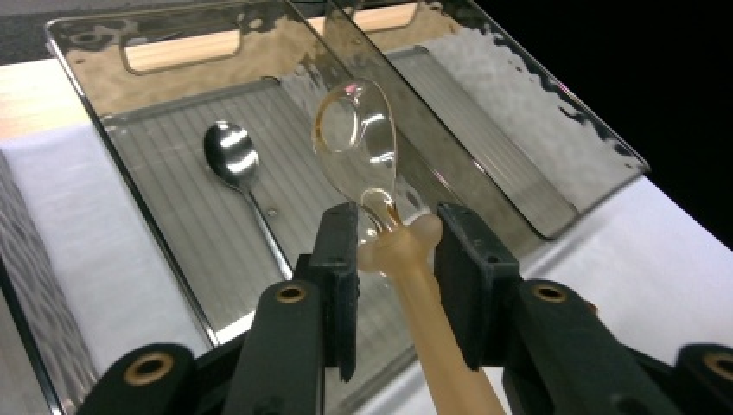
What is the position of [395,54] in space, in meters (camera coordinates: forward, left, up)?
(0.413, -0.032, 0.170)

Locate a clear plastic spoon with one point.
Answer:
(358, 139)

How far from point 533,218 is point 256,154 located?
0.24 metres

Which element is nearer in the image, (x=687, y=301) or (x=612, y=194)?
(x=612, y=194)

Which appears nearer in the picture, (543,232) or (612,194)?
(612,194)

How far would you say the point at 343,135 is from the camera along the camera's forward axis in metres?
0.10

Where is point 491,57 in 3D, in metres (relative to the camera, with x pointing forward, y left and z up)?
(0.376, -0.126, 0.151)

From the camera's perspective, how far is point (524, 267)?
1.001 ft

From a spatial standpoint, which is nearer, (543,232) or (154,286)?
(154,286)

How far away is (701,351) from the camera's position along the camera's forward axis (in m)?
0.06

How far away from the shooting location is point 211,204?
258mm

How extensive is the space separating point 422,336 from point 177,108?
284 mm

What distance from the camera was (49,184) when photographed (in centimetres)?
23.7

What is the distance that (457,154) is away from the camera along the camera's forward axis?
0.25m

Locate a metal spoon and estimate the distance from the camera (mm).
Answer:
(232, 158), 259 mm

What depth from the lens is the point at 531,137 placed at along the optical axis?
36.9 cm

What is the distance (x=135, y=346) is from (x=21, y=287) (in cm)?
7.3

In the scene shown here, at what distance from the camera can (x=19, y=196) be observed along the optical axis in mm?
224

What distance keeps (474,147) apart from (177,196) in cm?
26.5
